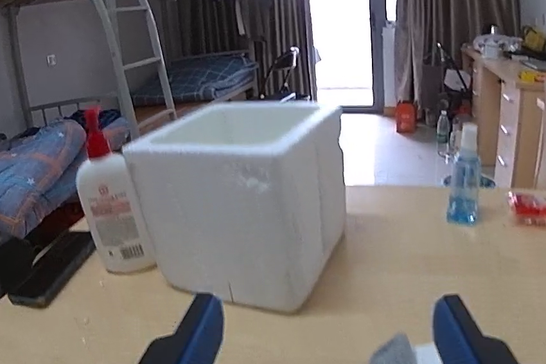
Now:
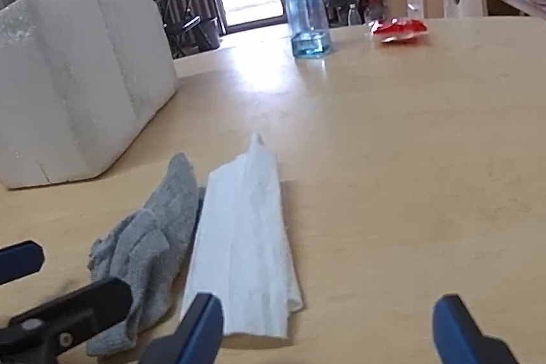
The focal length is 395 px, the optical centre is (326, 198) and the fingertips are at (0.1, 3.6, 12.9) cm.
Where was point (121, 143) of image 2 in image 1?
[311, 286]
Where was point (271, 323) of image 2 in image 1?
out of view
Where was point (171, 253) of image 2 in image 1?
out of view
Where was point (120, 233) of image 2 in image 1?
out of view
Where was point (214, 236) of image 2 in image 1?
out of view
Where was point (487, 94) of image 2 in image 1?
out of view
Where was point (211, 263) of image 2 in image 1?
out of view
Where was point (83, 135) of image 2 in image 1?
[292, 281]
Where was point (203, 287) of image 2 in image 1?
out of view
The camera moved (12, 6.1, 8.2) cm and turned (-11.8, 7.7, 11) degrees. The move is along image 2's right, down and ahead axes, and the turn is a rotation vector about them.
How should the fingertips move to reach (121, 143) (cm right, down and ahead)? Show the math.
In image 1: (311, 286)
Lens distortion: too large to triangulate
Estimated depth ≈ 30.7 cm
Right of the camera ≈ -17.8 cm
Down from the camera ≈ -4.8 cm
Offset = (right, down, depth) - fingertips = (-17.8, -4.8, 30.7) - (0.1, 3.6, 12.9) = (-17.9, -8.4, 17.8) cm
Between the fingers? no
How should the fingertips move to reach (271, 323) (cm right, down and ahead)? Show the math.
In image 1: out of view, so can't triangulate
Estimated depth ≈ 15.3 cm
Right of the camera ≈ -2.2 cm
Down from the camera ≈ 5.0 cm
Offset = (right, down, depth) - fingertips = (-2.2, 5.0, 15.3) - (0.1, 3.6, 12.9) = (-2.3, 1.4, 2.4) cm
Between the fingers? no
